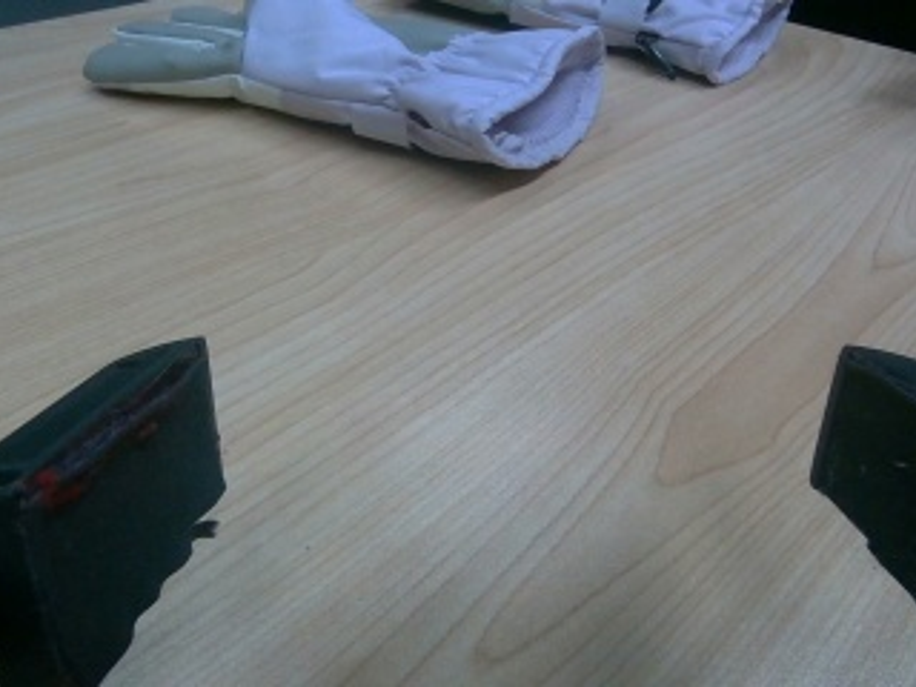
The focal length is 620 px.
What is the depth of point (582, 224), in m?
0.228
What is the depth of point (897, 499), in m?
0.074
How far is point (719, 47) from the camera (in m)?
0.309
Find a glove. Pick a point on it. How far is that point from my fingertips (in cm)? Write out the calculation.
Where the fingertips would meet: pixel (511, 385), depth ≈ 11.4 cm
Glove: pixel (485, 98), depth ≈ 23.2 cm
Forward = object depth - fingertip depth = 23.2 - 11.4 = 11.8 cm
Right of the fingertips ≈ 0.0 cm
Down from the fingertips ≈ -9.9 cm
Distance = √(forward² + right² + down²) = √(11.8² + 0.0² + (-9.9)²) = 15.4 cm
